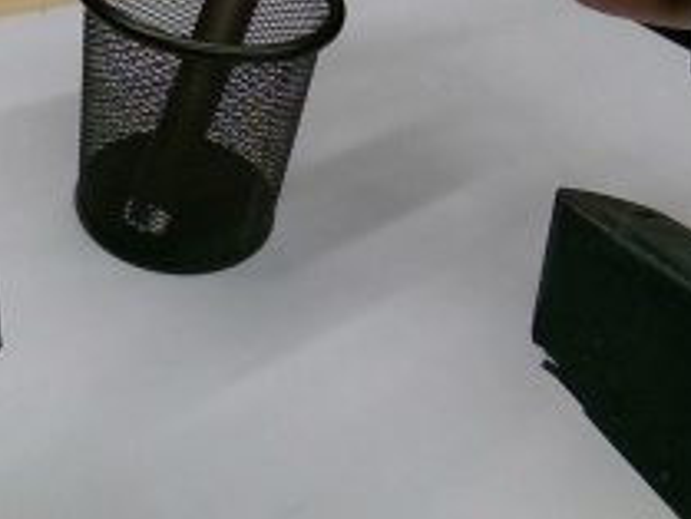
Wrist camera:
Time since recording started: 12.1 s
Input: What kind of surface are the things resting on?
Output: A plain white surface
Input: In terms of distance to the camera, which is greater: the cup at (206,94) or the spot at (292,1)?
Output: spot at (292,1)
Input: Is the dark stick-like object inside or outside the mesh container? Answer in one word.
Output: Inside
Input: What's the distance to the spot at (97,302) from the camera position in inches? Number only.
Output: 9.6
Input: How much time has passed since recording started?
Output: 12.1 seconds have passed since recording started.
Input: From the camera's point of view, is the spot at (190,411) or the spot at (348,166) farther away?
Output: spot at (348,166)
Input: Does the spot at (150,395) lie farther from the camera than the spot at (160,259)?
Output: no
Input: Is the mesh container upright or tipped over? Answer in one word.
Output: Upright
